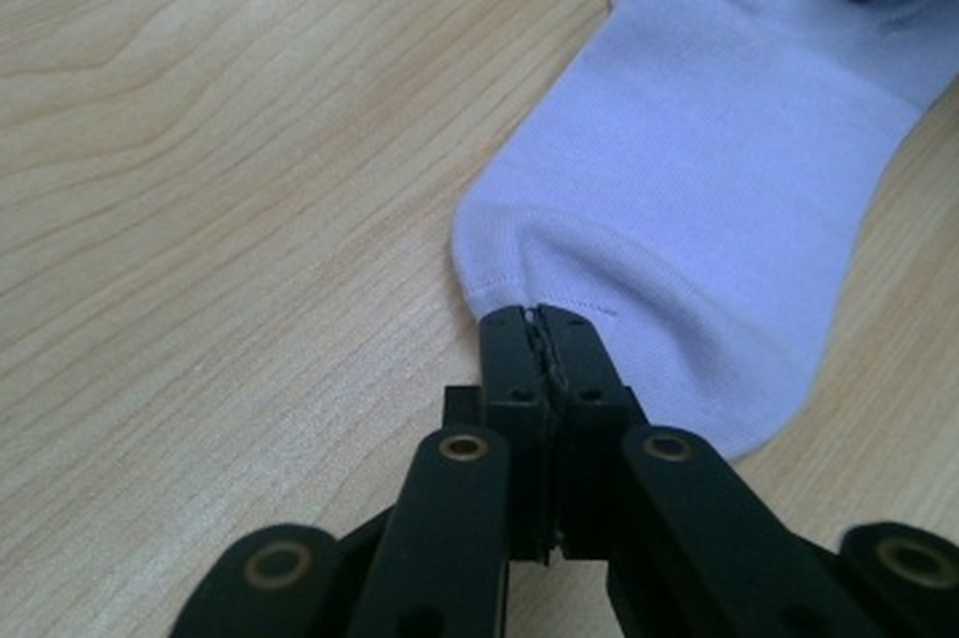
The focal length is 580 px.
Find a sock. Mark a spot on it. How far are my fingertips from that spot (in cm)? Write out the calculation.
Where the fingertips would meet: pixel (518, 360), depth ≈ 11.4 cm
Sock: pixel (662, 207), depth ≈ 12.0 cm
Forward = object depth − fingertip depth = 12.0 − 11.4 = 0.6 cm
Right of the fingertips ≈ 3.1 cm
Down from the fingertips ≈ -3.1 cm
Distance = √(forward² + right² + down²) = √(0.6² + 3.1² + (-3.1)²) = 4.4 cm
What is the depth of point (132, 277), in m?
0.114
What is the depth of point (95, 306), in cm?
11.0
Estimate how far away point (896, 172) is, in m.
0.150
